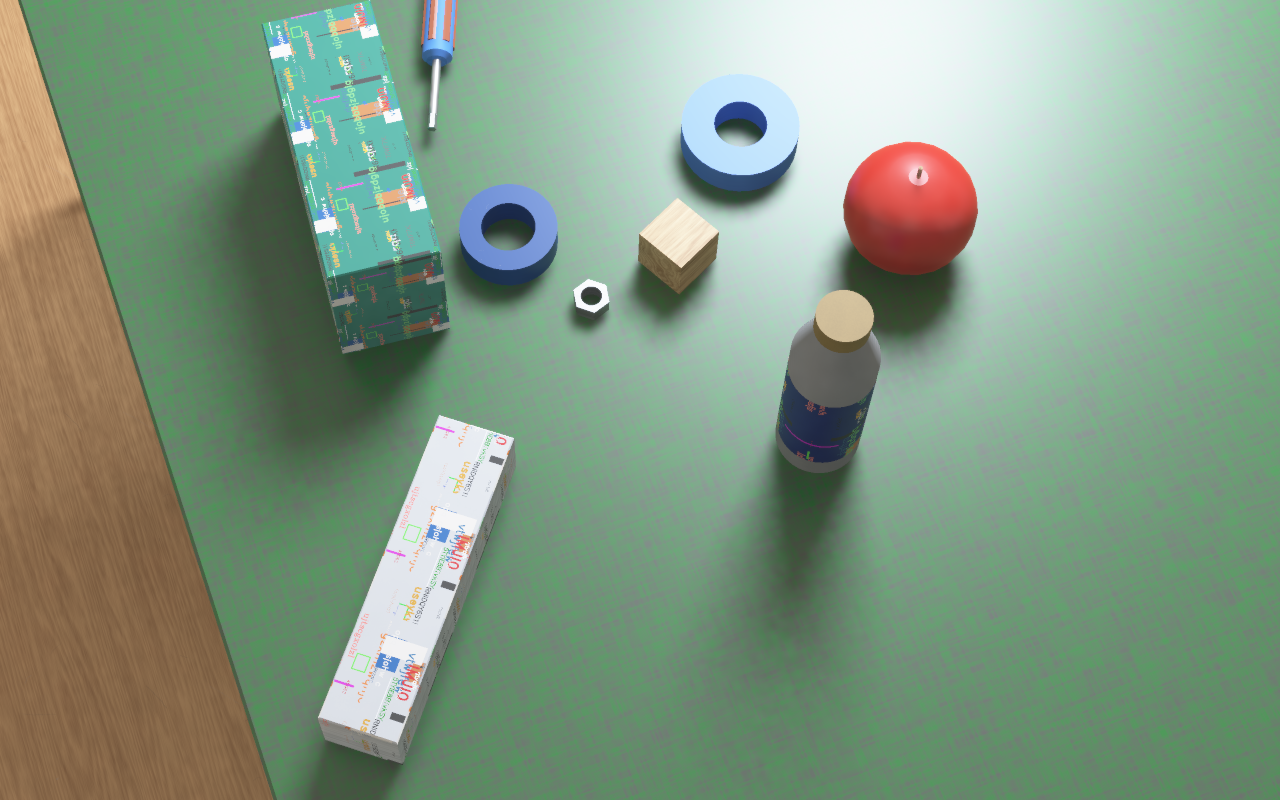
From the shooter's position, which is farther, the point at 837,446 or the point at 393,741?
the point at 837,446

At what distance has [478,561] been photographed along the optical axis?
49.50 inches

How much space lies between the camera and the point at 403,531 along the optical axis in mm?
1226

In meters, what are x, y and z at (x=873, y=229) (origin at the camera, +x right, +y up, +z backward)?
(0.133, 0.097, -1.297)

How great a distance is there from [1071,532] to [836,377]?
0.19m

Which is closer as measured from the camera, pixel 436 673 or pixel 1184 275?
pixel 436 673

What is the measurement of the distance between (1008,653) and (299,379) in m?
0.43

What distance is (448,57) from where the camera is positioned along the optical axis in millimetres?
1388

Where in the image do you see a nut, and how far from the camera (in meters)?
(591, 309), 1.320 meters

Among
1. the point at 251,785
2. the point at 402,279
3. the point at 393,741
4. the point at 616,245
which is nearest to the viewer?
the point at 393,741

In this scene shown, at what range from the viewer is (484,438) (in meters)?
1.25

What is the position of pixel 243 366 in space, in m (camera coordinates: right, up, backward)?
(-0.229, 0.019, -1.310)

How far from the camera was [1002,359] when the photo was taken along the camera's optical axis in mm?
1323

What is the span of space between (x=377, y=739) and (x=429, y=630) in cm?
6.4

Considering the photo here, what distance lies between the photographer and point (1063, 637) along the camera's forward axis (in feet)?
4.11

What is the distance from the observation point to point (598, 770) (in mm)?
1214

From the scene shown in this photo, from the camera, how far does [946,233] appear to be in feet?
4.24

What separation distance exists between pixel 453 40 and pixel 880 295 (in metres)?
0.31
